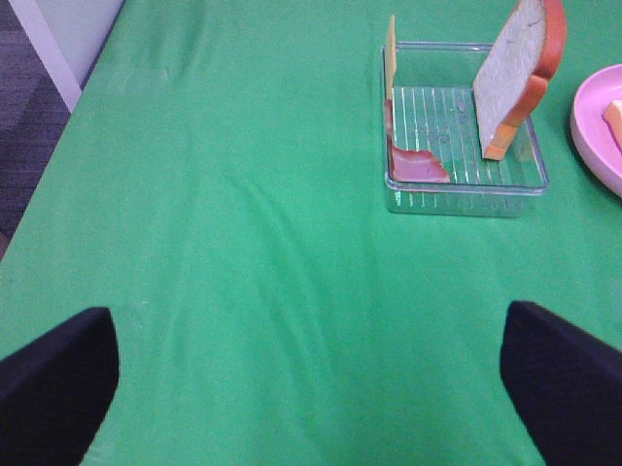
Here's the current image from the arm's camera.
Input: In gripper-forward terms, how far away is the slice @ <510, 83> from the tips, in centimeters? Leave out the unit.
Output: 34.3
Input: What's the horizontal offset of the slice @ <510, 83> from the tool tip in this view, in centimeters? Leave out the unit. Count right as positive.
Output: 18.6
